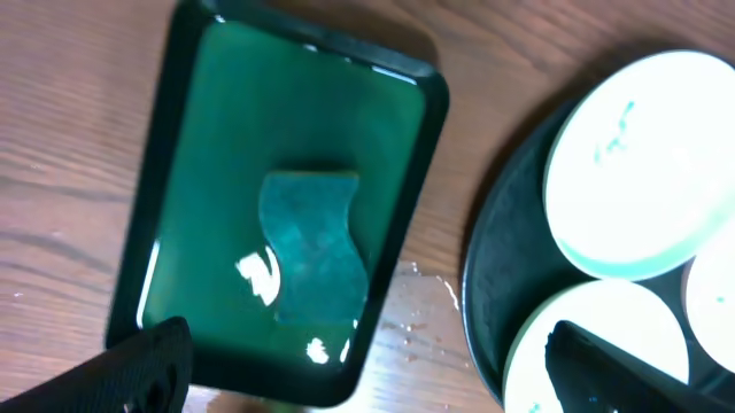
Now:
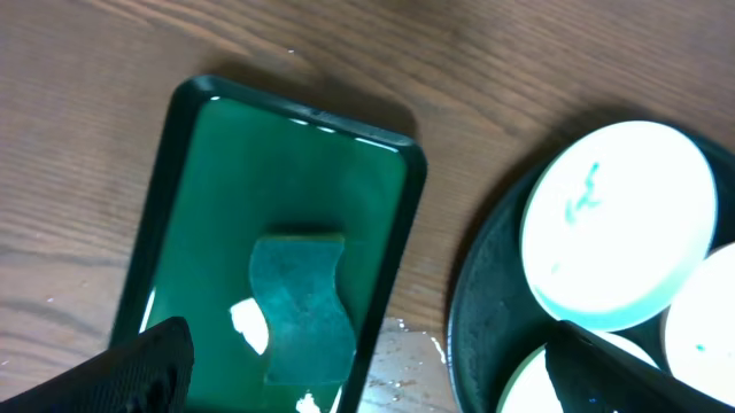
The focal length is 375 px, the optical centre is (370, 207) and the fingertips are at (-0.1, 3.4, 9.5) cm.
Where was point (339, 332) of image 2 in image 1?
[351, 273]
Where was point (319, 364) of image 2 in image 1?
[331, 304]
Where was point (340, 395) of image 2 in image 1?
[351, 337]
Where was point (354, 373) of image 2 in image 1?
[365, 318]
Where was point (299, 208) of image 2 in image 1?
[310, 143]
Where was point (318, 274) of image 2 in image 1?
[331, 212]
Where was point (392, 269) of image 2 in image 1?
[407, 211]
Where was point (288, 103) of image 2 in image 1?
[299, 26]
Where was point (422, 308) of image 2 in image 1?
[436, 252]
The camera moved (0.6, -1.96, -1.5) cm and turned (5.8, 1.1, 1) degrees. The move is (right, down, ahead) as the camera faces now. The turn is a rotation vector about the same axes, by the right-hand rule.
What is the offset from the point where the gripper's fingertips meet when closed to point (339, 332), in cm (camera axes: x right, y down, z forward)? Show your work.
Match in image 1: (351, 273)
Lens distortion: small
Without the rotation = (351, 273) rotated by (-5.8, -1.1, -1) degrees = (345, 313)
Shift in y = 313 - 332 = -19 px
Pixels from centre = 313 - 207 = 106 px
Depth = (focal length * move down - pixels from centre * move ahead) / shift = (375 * (-1.96) - 106 * (-1.5)) / (-19) = (-735 - (-159)) / (-19) = -576 / (-19) = 30.3 cm
Right of the camera = (x - centre x) * depth / focal length = (339 - 370) * 30.3 / 375 = -2.5 cm
Down from the camera = (y - centre y) * depth / focal length = (332 - 207) * 30.3 / 375 = 10.1 cm
From the fingertips = (right, down, depth) - fingertips = (-2.5, 10.1, 30.3) - (-0.1, 3.4, 9.5) = (-2.4, 6.7, 20.8) cm
Between the fingers? no
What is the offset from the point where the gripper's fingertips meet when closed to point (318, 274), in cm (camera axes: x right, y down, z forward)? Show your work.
Match in image 1: (331, 212)
Lens distortion: small
Without the rotation = (331, 212) rotated by (-5.8, -1.1, -1) degrees = (324, 251)
Shift in y = 251 - 274 = -23 px
Pixels from centre = 251 - 207 = 44 px
Depth = (focal length * move down - pixels from centre * move ahead) / shift = (375 * (-1.96) - 44 * (-1.5)) / (-23) = (-735 - (-66)) / (-23) = -669 / (-23) = 29.1 cm
Right of the camera = (x - centre x) * depth / focal length = (318 - 370) * 29.1 / 375 = -4.0 cm
Down from the camera = (y - centre y) * depth / focal length = (274 - 207) * 29.1 / 375 = 5.2 cm
From the fingertips = (right, down, depth) - fingertips = (-4.0, 5.2, 29.1) - (-0.1, 3.4, 9.5) = (-3.9, 1.8, 19.6) cm
Between the fingers? no
